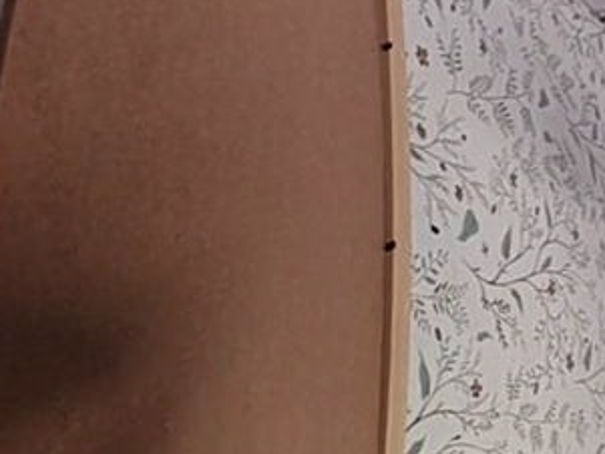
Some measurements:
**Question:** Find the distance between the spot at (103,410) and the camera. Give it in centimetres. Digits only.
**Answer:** 9.7

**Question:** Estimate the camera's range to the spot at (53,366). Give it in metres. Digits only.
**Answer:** 0.085

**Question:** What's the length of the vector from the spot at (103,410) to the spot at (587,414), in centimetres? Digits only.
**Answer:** 62.6

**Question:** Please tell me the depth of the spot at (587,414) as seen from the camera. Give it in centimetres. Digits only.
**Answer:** 61.8

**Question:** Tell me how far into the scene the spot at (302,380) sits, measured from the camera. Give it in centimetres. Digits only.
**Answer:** 20.6

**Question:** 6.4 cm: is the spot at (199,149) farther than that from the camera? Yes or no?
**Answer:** Yes

